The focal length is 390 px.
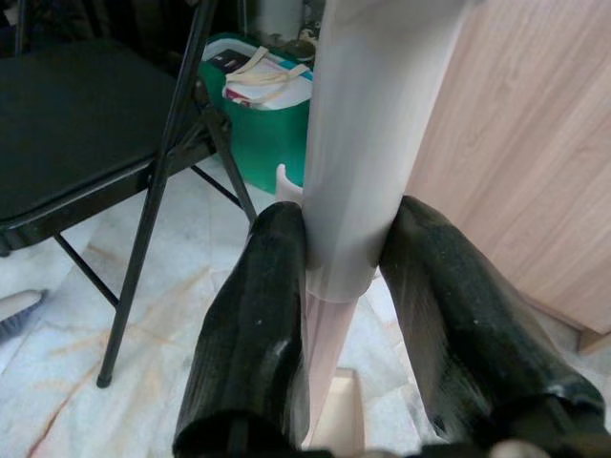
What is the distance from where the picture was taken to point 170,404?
69.2 cm

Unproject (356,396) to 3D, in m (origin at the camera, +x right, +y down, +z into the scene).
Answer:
(0.089, 0.310, 0.701)

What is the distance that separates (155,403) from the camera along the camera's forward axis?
2.263ft

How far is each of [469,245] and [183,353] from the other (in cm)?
77.3

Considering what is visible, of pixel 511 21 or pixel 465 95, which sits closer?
pixel 511 21

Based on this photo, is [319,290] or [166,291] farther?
[166,291]

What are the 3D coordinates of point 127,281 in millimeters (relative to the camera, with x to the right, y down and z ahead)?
(-278, 87, 594)

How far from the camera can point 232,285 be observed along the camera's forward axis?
0.064m

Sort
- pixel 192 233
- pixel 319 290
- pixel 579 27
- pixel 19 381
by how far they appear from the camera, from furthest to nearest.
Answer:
pixel 192 233 → pixel 19 381 → pixel 579 27 → pixel 319 290

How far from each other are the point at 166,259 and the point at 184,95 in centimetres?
50.5

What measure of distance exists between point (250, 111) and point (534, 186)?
0.576 meters

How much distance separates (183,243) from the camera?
0.907 m

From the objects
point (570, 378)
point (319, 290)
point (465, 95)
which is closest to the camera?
point (570, 378)

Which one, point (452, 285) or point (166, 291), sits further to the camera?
point (166, 291)

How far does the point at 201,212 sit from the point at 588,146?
79.3 centimetres

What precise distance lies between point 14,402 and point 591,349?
109.2 cm

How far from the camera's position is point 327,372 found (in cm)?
14.3

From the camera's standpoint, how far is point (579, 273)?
2.270 ft

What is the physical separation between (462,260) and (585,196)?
2.217 feet

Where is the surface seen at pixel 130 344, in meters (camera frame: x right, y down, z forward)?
(-0.347, 0.233, 0.753)

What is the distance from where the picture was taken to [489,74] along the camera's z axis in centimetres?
56.7

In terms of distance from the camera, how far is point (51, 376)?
70.4 cm

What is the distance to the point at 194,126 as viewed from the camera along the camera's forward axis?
52.0 cm
